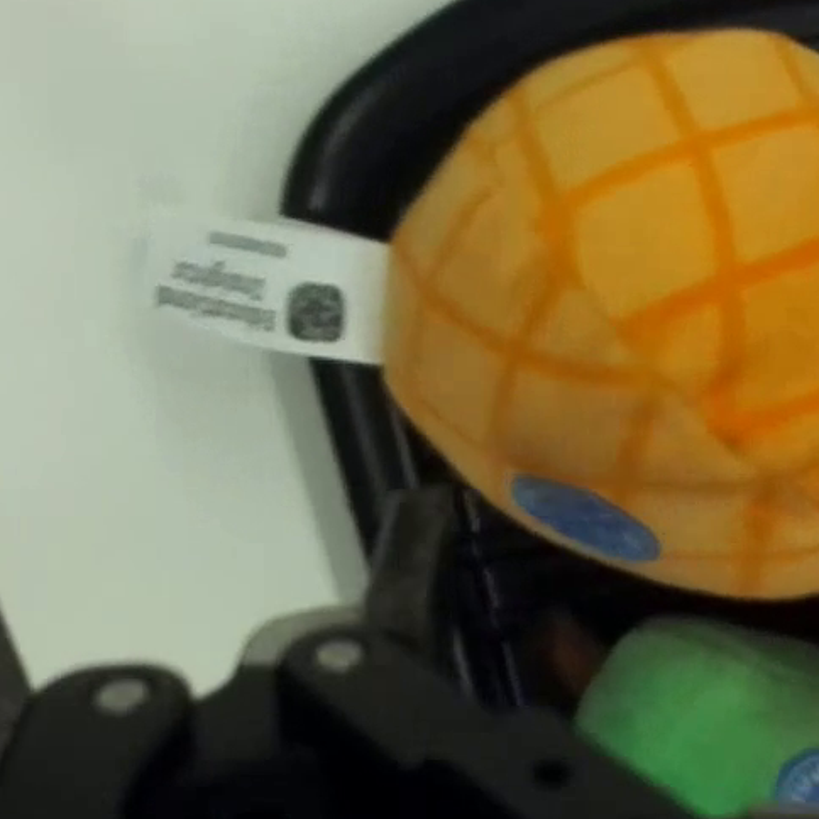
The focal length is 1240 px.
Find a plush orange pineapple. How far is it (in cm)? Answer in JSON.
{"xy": [711, 364], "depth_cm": 14.8}
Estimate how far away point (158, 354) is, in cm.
23.9
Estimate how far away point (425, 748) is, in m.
0.095
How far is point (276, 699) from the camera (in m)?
0.113
